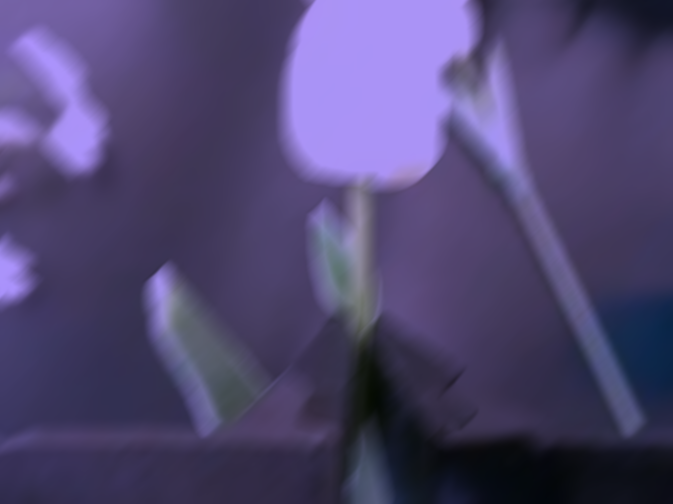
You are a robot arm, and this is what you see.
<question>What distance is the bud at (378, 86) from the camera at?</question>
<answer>about 0.088 m</answer>
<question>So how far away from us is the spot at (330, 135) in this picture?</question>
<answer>about 0.092 m</answer>
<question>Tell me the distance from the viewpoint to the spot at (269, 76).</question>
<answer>about 0.290 m</answer>
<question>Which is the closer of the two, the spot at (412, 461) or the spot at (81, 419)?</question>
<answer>the spot at (412, 461)</answer>
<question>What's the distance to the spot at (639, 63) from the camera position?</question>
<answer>about 0.338 m</answer>
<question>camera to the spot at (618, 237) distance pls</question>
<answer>about 0.284 m</answer>
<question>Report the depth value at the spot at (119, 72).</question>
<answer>about 0.276 m</answer>
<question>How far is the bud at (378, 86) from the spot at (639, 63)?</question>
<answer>about 0.345 m</answer>
